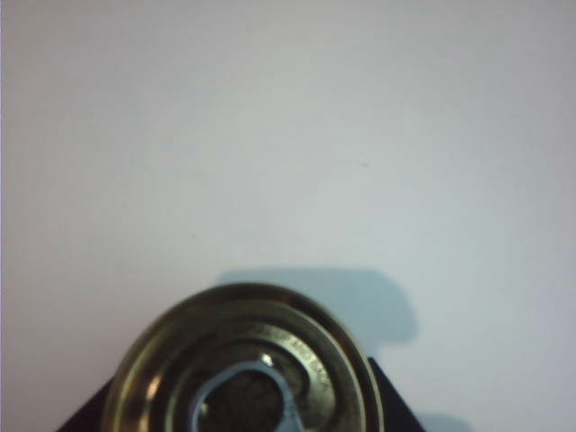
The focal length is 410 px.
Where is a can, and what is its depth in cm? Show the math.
Position in the image: (276, 357)
Edges: (124, 357), (365, 357)
Size in pixels = 365 − 124 = 241 px
True size ≈ 5.2 cm
Distance = focal length × true size ÷ size in pixels = 410 × 5.2 ÷ 241 = 8.8 cm
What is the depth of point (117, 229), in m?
0.19
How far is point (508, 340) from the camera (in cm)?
15.0
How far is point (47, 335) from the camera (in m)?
0.17
